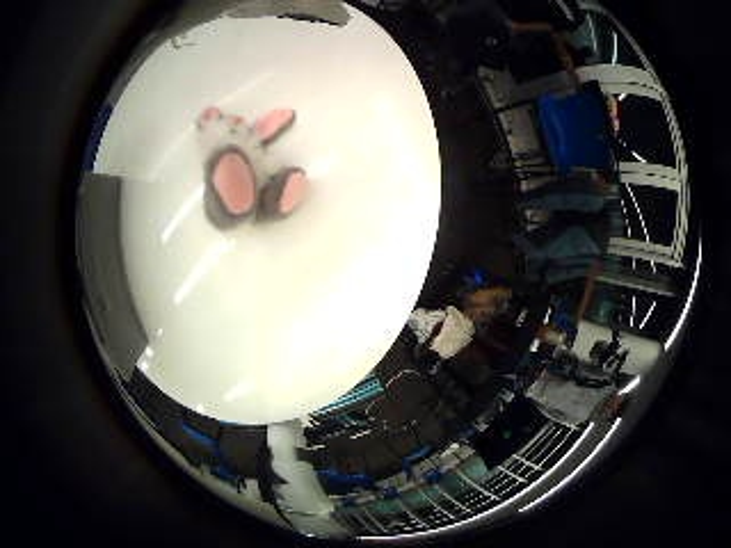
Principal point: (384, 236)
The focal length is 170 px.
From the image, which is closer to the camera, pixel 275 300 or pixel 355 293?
pixel 275 300

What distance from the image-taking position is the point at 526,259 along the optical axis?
1.900 metres

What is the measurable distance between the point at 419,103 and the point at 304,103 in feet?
0.653

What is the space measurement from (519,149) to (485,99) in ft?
2.404

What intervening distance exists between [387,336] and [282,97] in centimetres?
43.1

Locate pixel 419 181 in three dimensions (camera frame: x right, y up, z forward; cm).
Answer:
(5.2, 8.9, 28.3)

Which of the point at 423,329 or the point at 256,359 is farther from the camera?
the point at 423,329

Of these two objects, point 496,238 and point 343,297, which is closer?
point 343,297

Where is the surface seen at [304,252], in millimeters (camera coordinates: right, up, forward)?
(-114, -25, 219)

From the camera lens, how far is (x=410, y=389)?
1471 mm

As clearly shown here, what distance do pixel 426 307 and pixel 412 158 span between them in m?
1.280

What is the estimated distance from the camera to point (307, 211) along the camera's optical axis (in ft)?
0.703

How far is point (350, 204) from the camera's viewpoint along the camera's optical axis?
0.239 meters

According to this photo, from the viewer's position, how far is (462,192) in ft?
4.490

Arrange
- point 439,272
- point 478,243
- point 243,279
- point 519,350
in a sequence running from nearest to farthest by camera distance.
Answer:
point 243,279 < point 519,350 < point 439,272 < point 478,243

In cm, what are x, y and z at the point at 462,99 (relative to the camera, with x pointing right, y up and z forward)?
(72.7, 132.2, 131.9)

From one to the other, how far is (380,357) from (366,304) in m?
0.132

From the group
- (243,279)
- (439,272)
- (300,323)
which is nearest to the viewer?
(243,279)

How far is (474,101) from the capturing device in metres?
1.389

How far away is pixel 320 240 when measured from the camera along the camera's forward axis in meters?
0.227

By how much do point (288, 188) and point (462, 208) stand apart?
4.665ft

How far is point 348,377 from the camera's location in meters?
0.266

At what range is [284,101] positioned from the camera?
0.578ft
